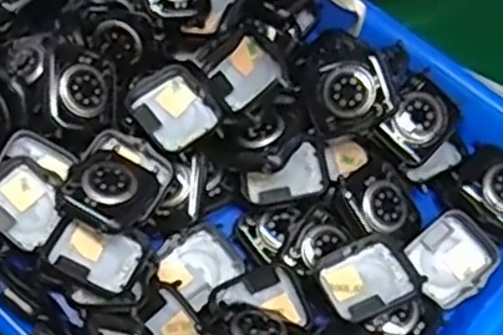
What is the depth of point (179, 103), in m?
0.365
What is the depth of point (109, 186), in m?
0.344
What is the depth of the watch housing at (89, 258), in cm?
34.3
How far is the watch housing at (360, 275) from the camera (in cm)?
34.7
